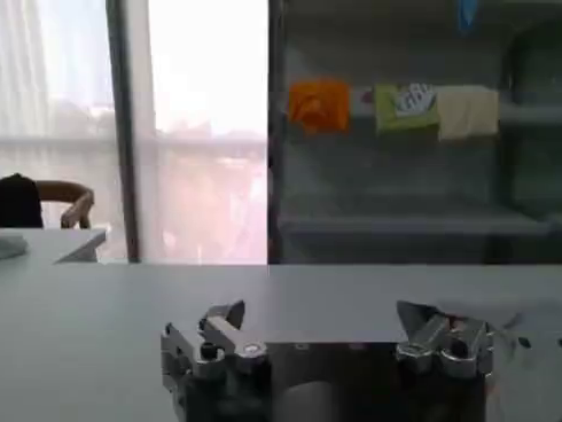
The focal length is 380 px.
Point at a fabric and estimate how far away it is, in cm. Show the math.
Location: (467, 101)
Opposite edges: (467, 86), (469, 137)
Apparent span = sqrt((469 - 467)^2 + (137 - 86)^2) = 51 px
Real span: about 15.2 cm
Depth = focal length * real span / apparent span = 380 * 15.2 / 51 = 113.3 cm
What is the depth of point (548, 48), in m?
1.286
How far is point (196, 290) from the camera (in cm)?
55.9
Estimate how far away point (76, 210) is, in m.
1.342
